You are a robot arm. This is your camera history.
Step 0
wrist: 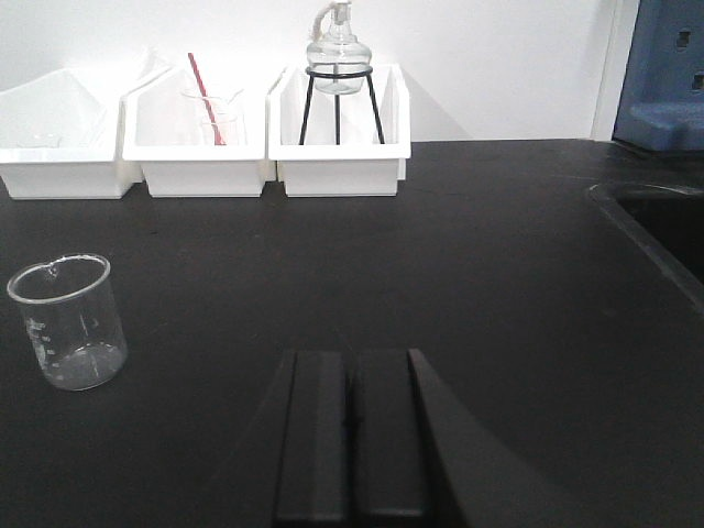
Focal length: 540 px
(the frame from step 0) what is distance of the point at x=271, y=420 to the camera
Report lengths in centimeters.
~8.9 centimeters
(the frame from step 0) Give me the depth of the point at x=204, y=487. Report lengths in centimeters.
~28.6 centimeters
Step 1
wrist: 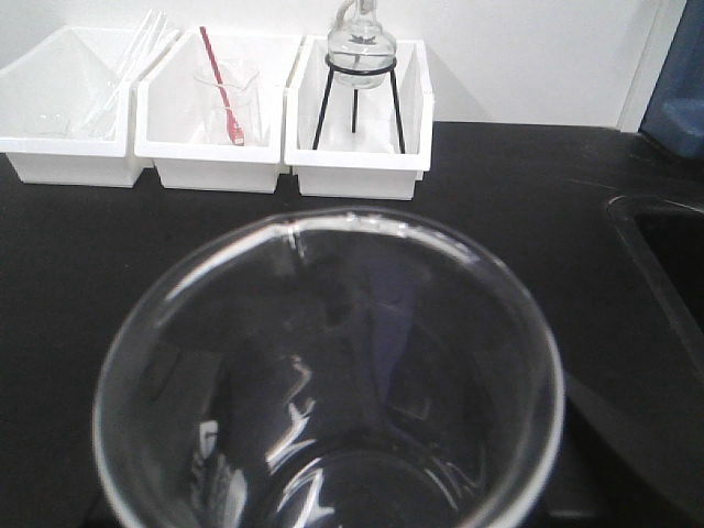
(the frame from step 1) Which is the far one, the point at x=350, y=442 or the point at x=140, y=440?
the point at x=350, y=442
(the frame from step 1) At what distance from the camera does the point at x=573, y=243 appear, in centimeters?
~56.1 centimeters
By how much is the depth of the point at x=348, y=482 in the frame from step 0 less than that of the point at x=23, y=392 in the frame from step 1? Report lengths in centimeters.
32.6 centimeters
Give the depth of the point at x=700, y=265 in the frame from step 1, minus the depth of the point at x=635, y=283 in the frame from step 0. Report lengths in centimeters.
8.6 centimeters
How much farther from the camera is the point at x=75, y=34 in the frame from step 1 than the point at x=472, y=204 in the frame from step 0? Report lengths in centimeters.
10.6 centimeters
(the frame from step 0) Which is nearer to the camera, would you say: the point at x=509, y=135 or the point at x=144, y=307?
the point at x=144, y=307
